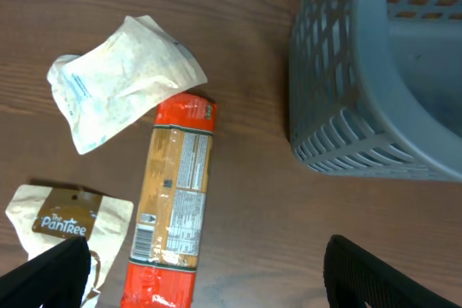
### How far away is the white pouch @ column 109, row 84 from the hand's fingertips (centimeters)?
34.2 cm.

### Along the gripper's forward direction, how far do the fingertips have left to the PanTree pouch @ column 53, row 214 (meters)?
0.212 m.

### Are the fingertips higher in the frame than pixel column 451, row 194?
No.

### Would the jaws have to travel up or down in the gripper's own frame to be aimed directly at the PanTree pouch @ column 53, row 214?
Down.

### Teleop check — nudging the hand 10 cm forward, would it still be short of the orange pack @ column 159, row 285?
Yes.

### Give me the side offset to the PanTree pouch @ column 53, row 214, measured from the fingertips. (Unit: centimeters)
Left: 18.5 cm.

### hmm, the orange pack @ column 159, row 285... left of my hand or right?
Left.

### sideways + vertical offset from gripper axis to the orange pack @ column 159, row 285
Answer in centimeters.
Left: 4.8 cm / down: 22.3 cm.

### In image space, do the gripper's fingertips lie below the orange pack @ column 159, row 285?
No.

